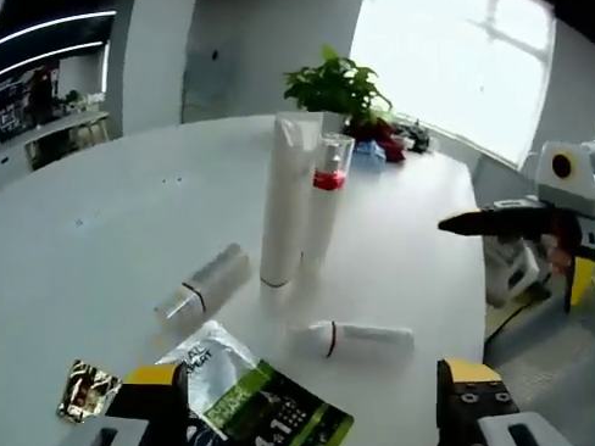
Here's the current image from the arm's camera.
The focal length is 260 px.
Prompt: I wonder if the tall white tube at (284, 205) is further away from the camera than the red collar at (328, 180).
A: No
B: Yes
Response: A: No

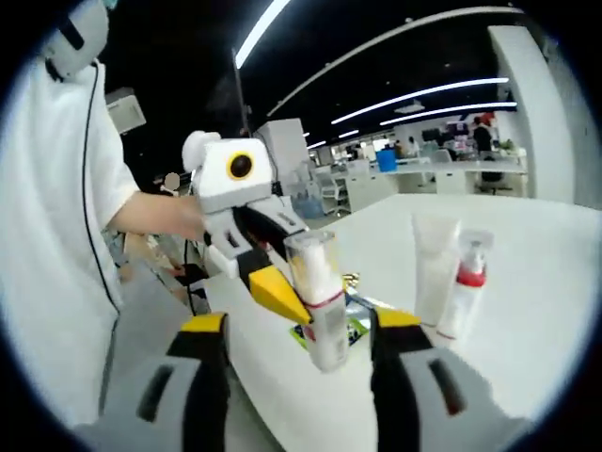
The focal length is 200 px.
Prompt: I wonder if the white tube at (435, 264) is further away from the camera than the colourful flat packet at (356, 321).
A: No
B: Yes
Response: A: No

